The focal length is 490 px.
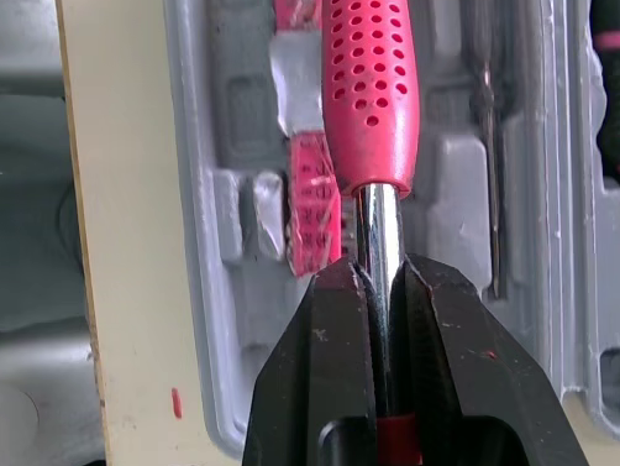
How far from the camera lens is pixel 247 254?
169 millimetres

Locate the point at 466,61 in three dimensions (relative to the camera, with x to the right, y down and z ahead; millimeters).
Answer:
(51, -56, 157)

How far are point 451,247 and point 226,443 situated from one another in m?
0.10

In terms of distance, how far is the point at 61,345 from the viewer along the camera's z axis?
316 mm

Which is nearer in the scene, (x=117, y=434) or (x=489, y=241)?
(x=489, y=241)

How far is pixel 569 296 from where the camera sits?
0.492 ft

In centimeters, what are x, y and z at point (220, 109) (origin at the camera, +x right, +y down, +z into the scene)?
(-3.1, -4.2, 16.9)

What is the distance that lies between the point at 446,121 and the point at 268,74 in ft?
0.20

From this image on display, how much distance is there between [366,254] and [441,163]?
0.249 feet

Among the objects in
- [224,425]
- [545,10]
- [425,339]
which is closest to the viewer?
[425,339]

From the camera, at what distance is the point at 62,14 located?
0.605 feet

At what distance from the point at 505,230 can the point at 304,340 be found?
10.9 centimetres

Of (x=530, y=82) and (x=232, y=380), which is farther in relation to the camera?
(x=232, y=380)

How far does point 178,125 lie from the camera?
161mm

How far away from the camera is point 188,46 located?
160 mm

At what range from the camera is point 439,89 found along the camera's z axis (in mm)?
160

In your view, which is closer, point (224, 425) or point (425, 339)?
point (425, 339)

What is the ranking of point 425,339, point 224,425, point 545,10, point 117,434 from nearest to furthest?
point 425,339 < point 545,10 < point 224,425 < point 117,434

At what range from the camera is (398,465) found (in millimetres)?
72

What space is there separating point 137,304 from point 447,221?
0.12m

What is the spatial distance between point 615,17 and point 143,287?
0.607ft

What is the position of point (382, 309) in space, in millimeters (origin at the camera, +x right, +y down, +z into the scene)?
(13, 14, 86)

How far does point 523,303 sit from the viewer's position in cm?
15.7
